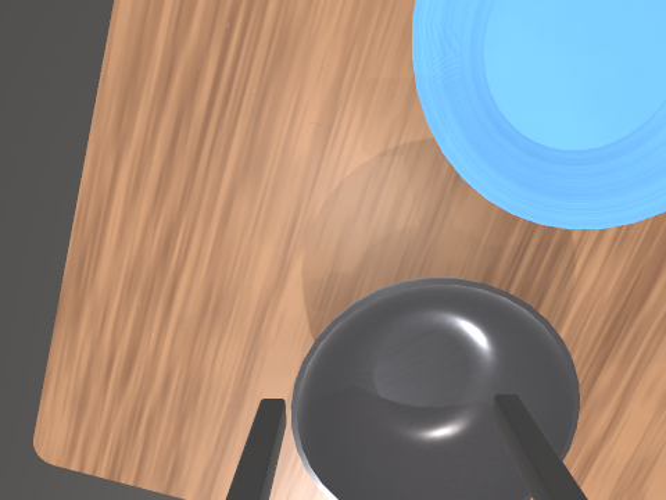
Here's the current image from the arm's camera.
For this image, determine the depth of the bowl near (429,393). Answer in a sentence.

Seen from the camera, the bowl near (429,393) lies at a depth of 10.1 inches.

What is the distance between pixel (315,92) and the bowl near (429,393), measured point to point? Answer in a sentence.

The distance separating pixel (315,92) and the bowl near (429,393) is roughly 7.3 inches.

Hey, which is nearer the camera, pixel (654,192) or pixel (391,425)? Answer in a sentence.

In this photo, of pixel (654,192) and pixel (391,425), the one closer to the camera is pixel (654,192).

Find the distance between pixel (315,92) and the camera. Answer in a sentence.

From the lens, pixel (315,92) is about 8.8 inches away.

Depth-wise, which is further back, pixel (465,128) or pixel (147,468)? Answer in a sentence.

In this photo, of pixel (465,128) and pixel (147,468), the more distant one is pixel (147,468).

